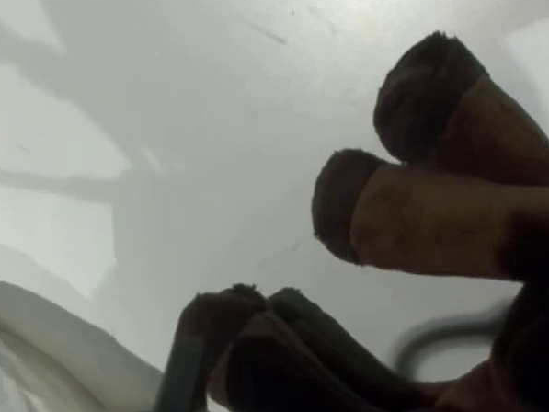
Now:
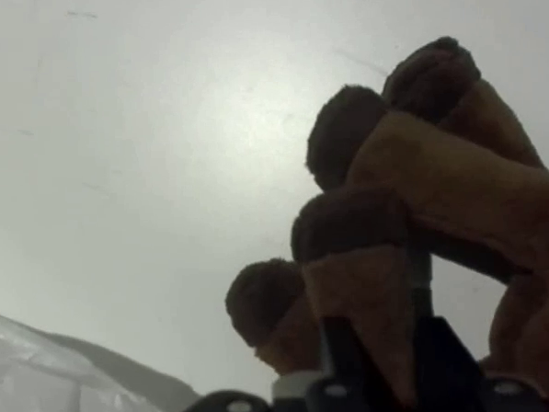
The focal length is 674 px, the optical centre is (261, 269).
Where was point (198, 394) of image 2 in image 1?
[121, 345]
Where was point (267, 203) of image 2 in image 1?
[173, 173]
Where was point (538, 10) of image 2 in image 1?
out of view
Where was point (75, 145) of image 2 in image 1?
[5, 107]
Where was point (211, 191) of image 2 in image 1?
[124, 158]
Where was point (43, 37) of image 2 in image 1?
out of view
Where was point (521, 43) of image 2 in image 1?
[421, 12]
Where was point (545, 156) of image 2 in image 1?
hidden
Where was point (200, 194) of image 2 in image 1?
[115, 160]
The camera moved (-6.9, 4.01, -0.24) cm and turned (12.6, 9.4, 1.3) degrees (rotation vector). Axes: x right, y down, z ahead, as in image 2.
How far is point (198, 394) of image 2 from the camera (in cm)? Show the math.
Same point in image 1: (121, 345)
Lens distortion: small
Corrected for the turn = (121, 345) rotated by (-12.6, -9.4, -1.3) degrees = (-7, 515)
Disparity in x = -7 - 198 = -205 px
Pixels from centre = -7 - 261 = -268 px
Depth = (focal length × move right - pixels from centre × move ahead) / disparity = (674 × (-6.9) - (-268) × (-0.24)) / (-205) = (-4650.6 - 64.32) / (-205) = -4714.92 / (-205) = 23.0 cm
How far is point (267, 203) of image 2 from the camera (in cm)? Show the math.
Same point in image 1: (173, 173)
Lens distortion: small
Corrected for the turn = (173, 173) rotated by (-12.6, -9.4, -1.3) degrees = (57, 325)
Disparity in x = 57 - 267 = -210 px
Pixels from centre = 57 - 261 = -204 px
Depth = (focal length × move right - pixels from centre × move ahead) / disparity = (674 × (-6.9) - (-204) × (-0.24)) / (-210) = (-4650.6 - 48.96) / (-210) = -4699.56 / (-210) = 22.4 cm
